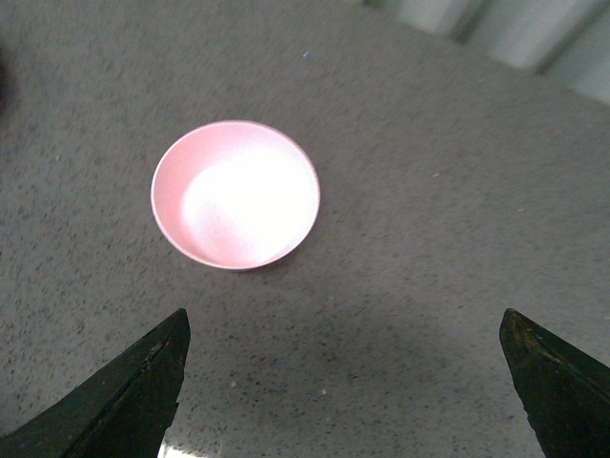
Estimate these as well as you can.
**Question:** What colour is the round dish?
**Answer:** Light pink.

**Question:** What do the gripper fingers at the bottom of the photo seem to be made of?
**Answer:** They seem to be made of dark, ridged plastic.

**Question:** distance from the bowl at (236, 194) to the surface at (331, 47)?
**Answer:** 20.9 cm

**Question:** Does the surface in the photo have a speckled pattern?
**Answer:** Yes, it does.

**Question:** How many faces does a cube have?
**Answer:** Six faces.

